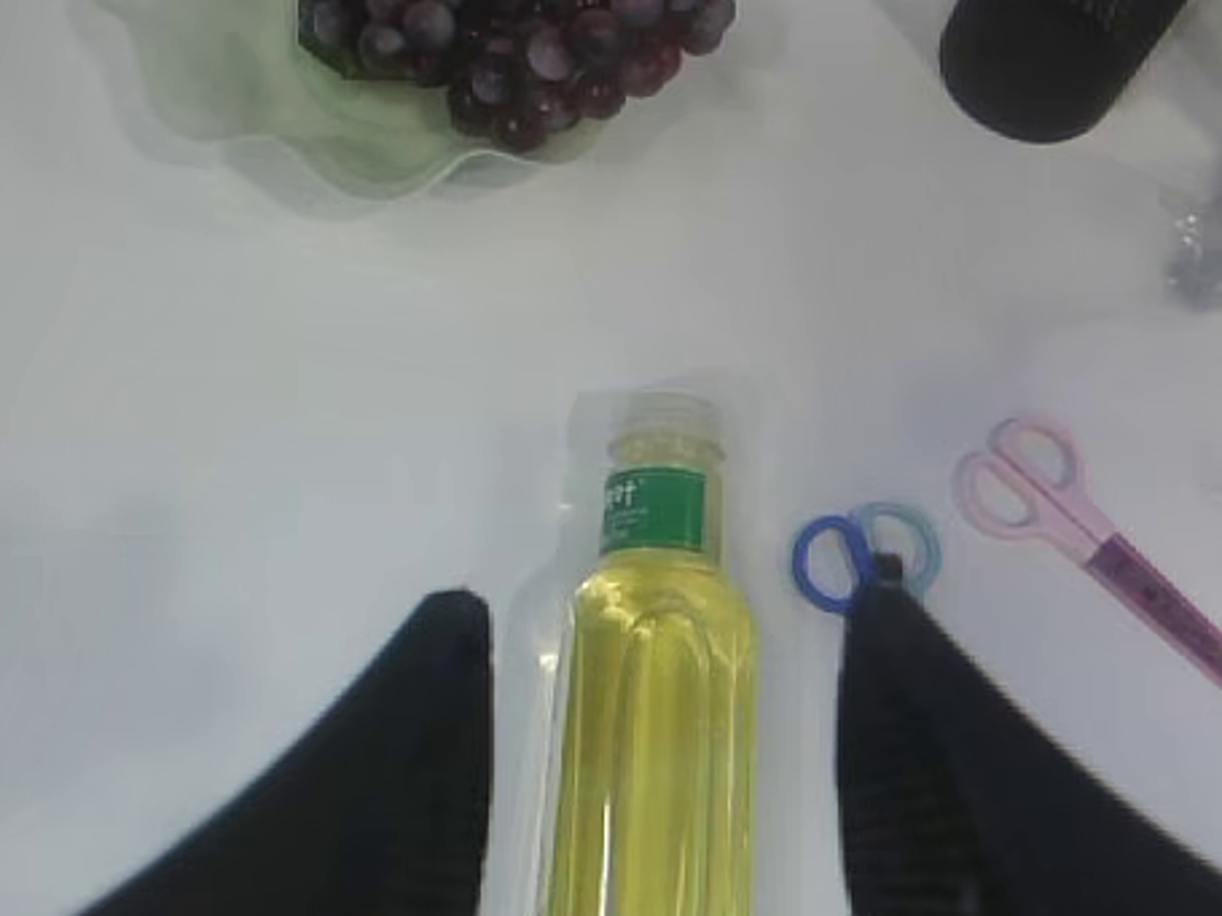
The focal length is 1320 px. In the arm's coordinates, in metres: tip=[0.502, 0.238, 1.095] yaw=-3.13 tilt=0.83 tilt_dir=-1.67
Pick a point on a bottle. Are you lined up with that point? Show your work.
Bottle: at (645, 893)
Where the gripper would land if lowered vertically: (531, 903)
Gap right in the picture ≈ 0.033 m
Gap up in the picture ≈ 0.002 m
Picture right, in the arm's axes = (cos(yaw), sin(yaw)) = (cos(-3.13), sin(-3.13)) = (-1.000, -0.012)
Picture up, in the arm's axes = (-sin(yaw), cos(yaw)) = (0.012, -1.000)
Move = gap right × picture right + gap up × picture up = 0.033 × (-1.000, -0.012) + 0.002 × (0.012, -1.000) = (-0.033, -0.002) m
Target = tip + move = (0.502, 0.238) + (-0.033, -0.002) = (0.469, 0.236) m
Distance to move = √((-0.033)² + (-0.002)²) = 0.033 m
Lined up (within 0.02 m)? 0.033 ≥ 0.02, so no
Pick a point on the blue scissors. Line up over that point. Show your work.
Blue scissors: at (852, 525)
Where the gripper would land if lowered vertically: (531, 903)
Gap right in the picture ≈ 0.110 m
Gap up in the picture ≈ 0.126 m
Picture right, in the arm's axes = (cos(yaw), sin(yaw)) = (cos(-3.13), sin(-3.13)) = (-1.000, -0.012)
Picture up, in the arm's axes = (-sin(yaw), cos(yaw)) = (0.012, -1.000)
Move = gap right × picture right + gap up × picture up = 0.110 × (-1.000, -0.012) + 0.126 × (0.012, -1.000) = (-0.108, -0.127) m
Target = tip + move = (0.502, 0.238) + (-0.108, -0.127) = (0.394, 0.111) m
Distance to move = √((-0.108)² + (-0.127)²) = 0.167 m
Lined up to begin with (within 0.02 m)? 0.167 ≥ 0.02, so no
